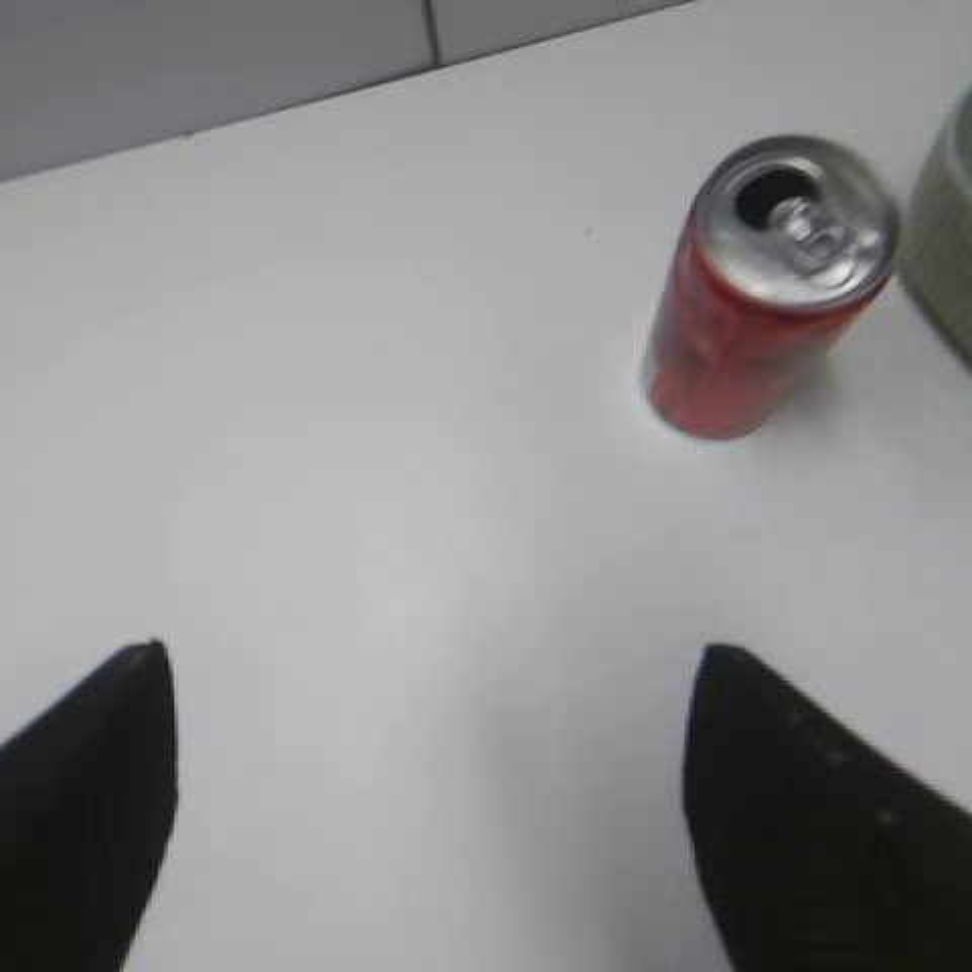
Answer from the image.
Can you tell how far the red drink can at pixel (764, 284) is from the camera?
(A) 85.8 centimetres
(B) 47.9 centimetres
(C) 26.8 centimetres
(C) 26.8 centimetres

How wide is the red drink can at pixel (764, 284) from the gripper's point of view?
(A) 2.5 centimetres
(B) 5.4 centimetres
(B) 5.4 centimetres

